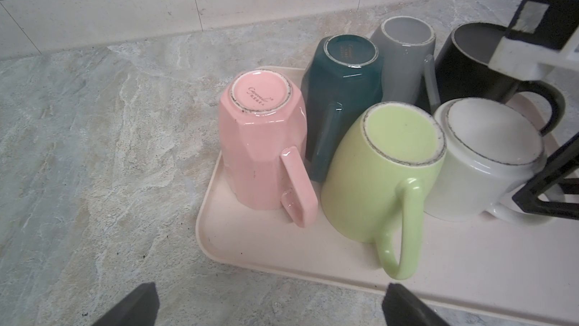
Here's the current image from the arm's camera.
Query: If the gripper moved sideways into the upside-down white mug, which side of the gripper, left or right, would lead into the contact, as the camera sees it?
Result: Right
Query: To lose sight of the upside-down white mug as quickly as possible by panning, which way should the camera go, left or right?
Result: Left
